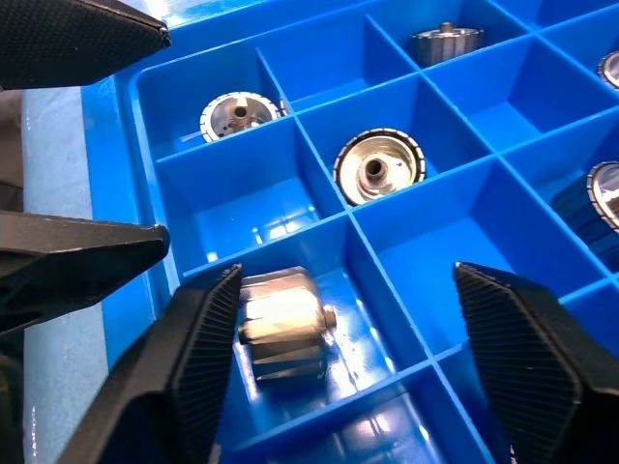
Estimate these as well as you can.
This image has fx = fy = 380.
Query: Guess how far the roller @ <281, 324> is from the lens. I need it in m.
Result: ~0.112 m
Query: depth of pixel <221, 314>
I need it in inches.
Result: ~3.3 in
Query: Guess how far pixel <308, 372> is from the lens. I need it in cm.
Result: ~11.7 cm
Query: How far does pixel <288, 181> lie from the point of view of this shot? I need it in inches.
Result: ~7.1 in
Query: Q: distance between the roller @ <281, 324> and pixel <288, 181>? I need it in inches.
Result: ~3.3 in
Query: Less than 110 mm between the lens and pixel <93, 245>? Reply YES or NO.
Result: YES
